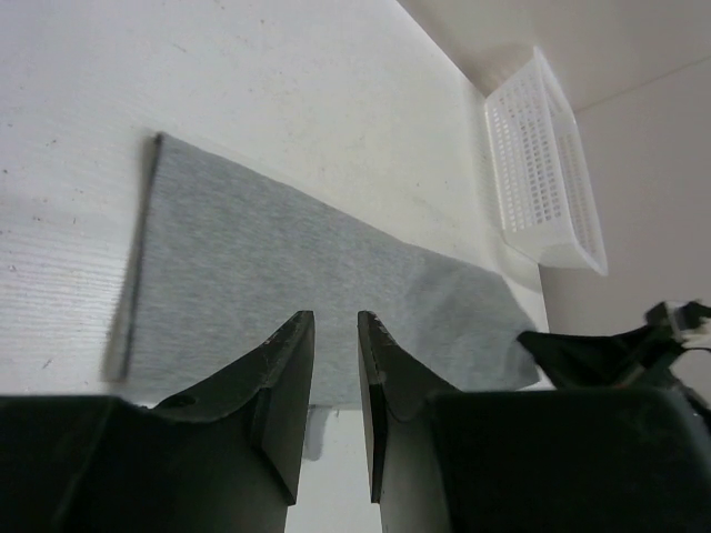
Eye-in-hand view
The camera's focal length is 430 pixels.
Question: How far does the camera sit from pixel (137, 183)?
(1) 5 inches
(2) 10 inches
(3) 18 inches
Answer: (2) 10 inches

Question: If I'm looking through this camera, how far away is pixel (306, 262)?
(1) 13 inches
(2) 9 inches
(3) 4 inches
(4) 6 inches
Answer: (1) 13 inches

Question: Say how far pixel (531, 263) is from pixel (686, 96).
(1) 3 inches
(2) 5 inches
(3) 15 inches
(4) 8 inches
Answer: (3) 15 inches

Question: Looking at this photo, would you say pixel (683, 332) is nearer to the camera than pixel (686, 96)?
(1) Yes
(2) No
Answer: (1) Yes

